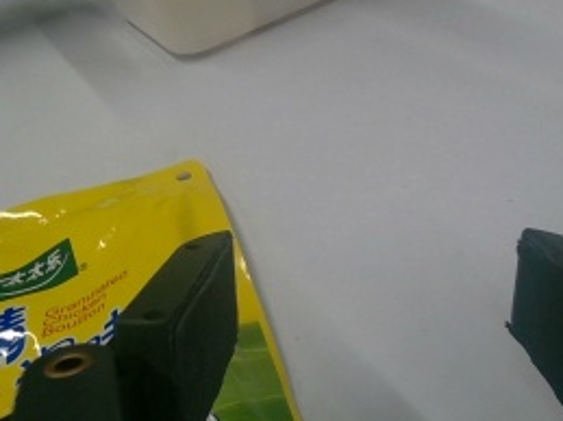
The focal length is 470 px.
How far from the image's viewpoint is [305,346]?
156 mm

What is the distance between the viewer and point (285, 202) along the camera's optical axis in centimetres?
20.7

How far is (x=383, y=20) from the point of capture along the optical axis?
1.039ft

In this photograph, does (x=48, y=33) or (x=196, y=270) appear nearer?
(x=196, y=270)

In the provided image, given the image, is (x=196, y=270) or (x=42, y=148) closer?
(x=196, y=270)

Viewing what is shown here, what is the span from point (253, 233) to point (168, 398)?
0.430 ft

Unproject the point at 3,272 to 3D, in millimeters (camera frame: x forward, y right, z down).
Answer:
(190, -104, 24)

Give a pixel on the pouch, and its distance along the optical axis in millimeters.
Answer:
(40, 294), 177 millimeters

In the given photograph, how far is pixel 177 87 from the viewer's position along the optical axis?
0.30 metres

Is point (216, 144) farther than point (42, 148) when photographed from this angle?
No

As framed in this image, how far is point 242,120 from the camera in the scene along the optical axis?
0.853 ft

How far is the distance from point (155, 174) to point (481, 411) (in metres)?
0.16

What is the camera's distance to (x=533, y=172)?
19.1 centimetres

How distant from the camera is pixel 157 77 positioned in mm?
314

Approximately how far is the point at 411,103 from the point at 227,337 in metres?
0.19

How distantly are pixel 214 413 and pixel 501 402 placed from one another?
0.08 meters

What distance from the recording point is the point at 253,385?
13.4cm

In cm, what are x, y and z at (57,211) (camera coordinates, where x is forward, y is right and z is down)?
(20.6, -9.1, 0.1)
